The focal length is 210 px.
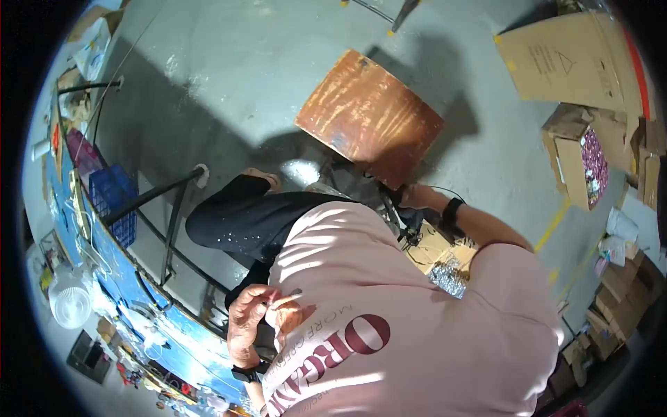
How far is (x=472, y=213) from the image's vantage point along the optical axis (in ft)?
1.138

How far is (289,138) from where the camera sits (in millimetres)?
871

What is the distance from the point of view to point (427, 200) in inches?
18.25

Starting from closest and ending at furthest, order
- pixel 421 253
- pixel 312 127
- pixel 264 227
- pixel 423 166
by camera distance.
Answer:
pixel 264 227 → pixel 312 127 → pixel 421 253 → pixel 423 166

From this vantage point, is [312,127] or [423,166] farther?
[423,166]

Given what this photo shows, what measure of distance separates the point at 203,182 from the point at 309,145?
0.573 m

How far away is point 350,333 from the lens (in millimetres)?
167

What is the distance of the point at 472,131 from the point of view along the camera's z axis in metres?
0.848

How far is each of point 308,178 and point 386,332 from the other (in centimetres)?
84.3

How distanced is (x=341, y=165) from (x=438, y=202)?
548 millimetres

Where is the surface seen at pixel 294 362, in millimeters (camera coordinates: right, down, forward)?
(-55, 163, 171)

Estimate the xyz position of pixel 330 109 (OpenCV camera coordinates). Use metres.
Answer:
(-0.042, -0.219, 0.457)

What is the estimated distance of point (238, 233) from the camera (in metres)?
0.389

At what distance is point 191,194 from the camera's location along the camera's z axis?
34.84 inches

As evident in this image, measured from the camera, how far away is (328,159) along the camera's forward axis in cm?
89.6

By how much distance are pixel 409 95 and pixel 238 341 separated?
1.976ft

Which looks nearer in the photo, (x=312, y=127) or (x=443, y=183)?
(x=312, y=127)

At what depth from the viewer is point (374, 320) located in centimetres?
17.2

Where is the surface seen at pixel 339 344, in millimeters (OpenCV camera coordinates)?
(-8, 125, 163)

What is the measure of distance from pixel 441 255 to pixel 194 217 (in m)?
0.844

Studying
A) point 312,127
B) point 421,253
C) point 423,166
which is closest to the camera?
point 312,127

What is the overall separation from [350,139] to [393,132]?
0.101 metres
